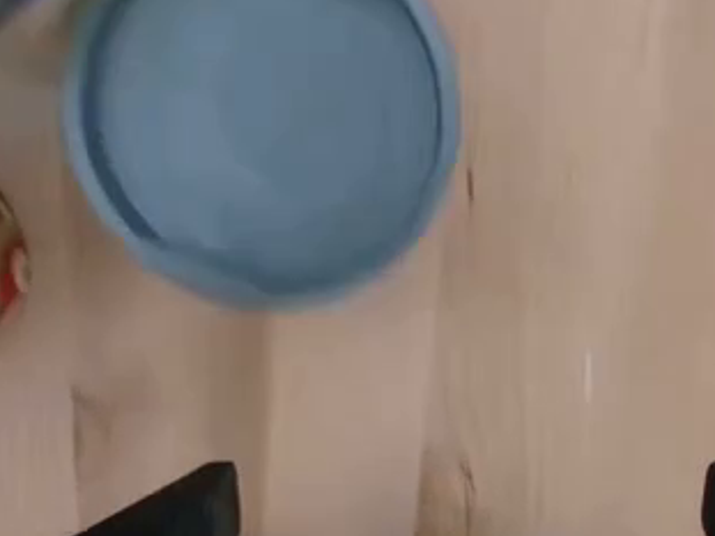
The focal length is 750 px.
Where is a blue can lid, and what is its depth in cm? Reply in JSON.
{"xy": [263, 123], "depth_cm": 12.5}
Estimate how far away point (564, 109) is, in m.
0.175
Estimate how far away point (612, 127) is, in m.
0.177
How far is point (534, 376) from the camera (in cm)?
19.2
